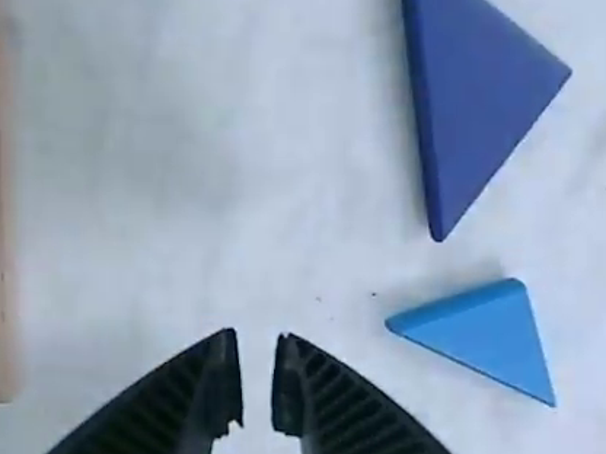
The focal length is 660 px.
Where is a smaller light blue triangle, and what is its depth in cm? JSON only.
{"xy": [482, 335], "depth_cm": 16.0}
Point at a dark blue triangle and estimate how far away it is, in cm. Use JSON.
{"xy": [466, 74], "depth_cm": 14.7}
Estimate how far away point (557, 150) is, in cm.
15.8
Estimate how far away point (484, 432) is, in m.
0.17
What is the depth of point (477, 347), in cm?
16.1
